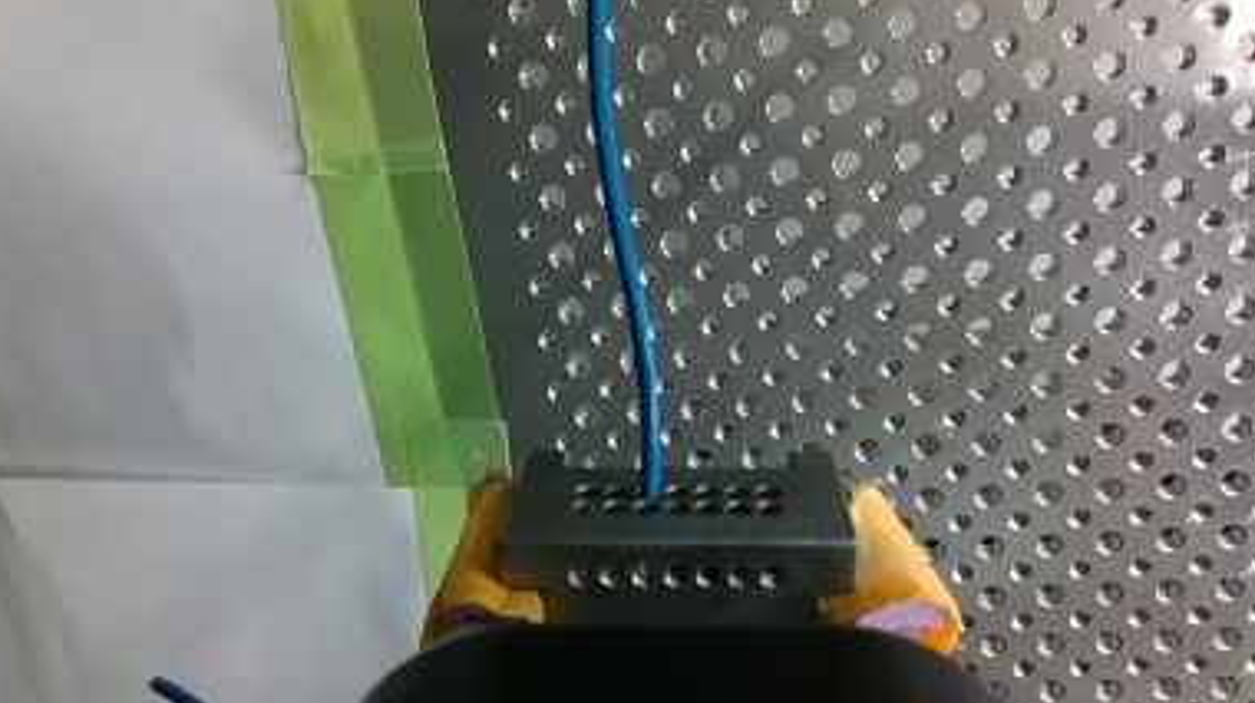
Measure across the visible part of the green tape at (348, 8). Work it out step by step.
Physical span ~ 5.0 cm
Edge pixels: (337, 280), (467, 254)
Apparent span = sqrt((467 - 337)**2 + (280 - 254)**2) = 133 px
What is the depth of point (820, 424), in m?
0.35
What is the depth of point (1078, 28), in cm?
30.3
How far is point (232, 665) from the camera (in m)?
0.44
